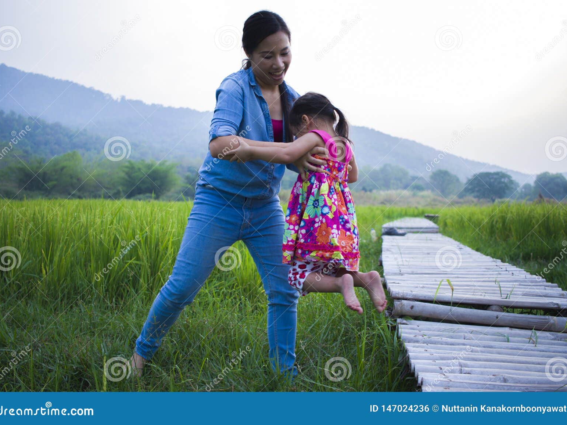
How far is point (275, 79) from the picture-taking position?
6.73 feet

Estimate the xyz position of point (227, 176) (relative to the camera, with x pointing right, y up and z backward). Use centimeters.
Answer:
(-29, 19, -203)

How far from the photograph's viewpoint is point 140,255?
3.36 meters

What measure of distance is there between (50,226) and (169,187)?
17556 millimetres

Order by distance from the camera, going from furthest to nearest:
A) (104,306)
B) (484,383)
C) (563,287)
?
(563,287) → (104,306) → (484,383)

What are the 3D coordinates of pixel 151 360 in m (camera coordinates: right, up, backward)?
(-0.76, -0.85, -2.23)

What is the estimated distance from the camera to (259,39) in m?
1.94

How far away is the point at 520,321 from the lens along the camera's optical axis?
240 cm

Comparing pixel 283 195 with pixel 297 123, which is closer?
pixel 297 123

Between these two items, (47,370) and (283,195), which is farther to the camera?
(283,195)

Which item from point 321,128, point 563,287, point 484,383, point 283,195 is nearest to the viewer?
point 484,383

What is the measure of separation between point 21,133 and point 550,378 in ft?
15.2

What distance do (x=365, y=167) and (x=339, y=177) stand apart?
26.0 metres

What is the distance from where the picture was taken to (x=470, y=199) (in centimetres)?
1421

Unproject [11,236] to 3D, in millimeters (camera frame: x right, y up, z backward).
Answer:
(-2606, -225, -3743)

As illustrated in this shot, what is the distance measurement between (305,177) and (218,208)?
1.59 feet

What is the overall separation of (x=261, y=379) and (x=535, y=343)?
1538 millimetres

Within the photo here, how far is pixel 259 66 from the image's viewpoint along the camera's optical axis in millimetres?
2012

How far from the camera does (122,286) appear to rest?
323 cm

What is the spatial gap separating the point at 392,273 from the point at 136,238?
2.28 meters

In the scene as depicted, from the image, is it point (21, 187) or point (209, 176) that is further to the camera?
point (21, 187)

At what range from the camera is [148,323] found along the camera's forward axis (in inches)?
83.5

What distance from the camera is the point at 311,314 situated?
2.98 m
